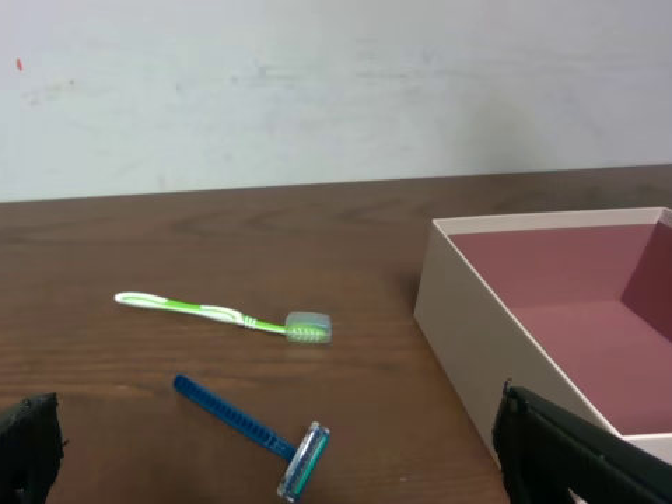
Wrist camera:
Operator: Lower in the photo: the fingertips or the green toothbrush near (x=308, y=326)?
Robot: In the photo, the fingertips appear lower than the green toothbrush near (x=308, y=326).
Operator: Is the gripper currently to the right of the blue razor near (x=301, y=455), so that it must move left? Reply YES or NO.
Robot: NO.
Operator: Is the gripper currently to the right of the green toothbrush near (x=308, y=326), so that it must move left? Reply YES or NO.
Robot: NO.
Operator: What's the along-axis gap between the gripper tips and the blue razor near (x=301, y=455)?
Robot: That'd be 0.111 m.
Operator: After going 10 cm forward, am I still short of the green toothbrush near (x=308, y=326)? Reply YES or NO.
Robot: YES.
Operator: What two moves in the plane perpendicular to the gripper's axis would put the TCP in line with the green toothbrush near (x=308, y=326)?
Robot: Shift 0.031 m right and 0.136 m down.
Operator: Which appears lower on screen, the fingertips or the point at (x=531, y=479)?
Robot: The point at (x=531, y=479) is lower in the image.
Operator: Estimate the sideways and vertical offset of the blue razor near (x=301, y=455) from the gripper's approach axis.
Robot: Move the gripper 0.019 m right and 0.146 m down.
